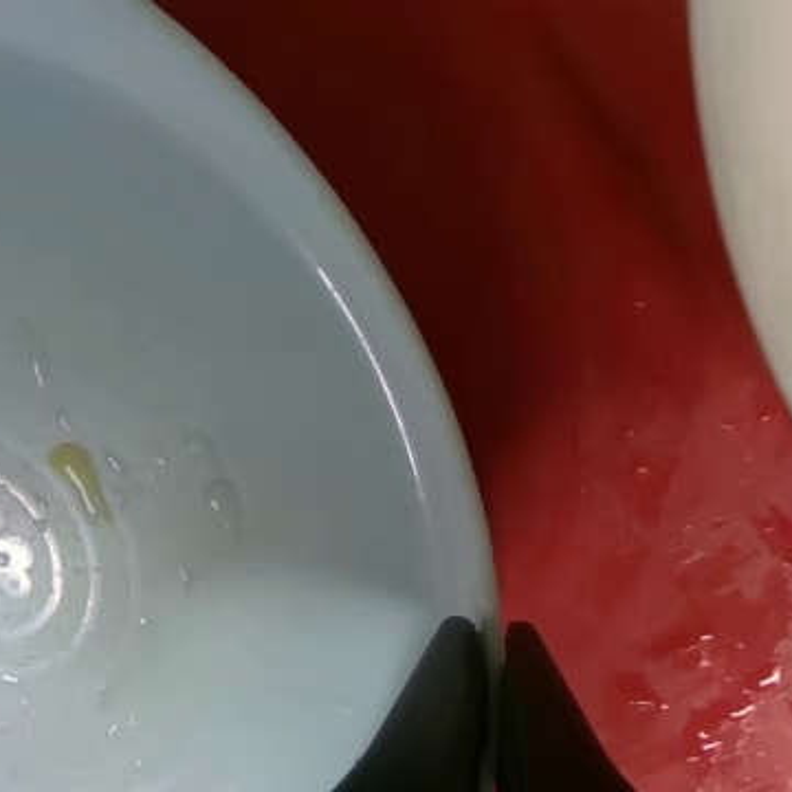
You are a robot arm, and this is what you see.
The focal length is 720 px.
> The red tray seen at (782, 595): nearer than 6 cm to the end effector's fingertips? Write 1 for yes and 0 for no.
1
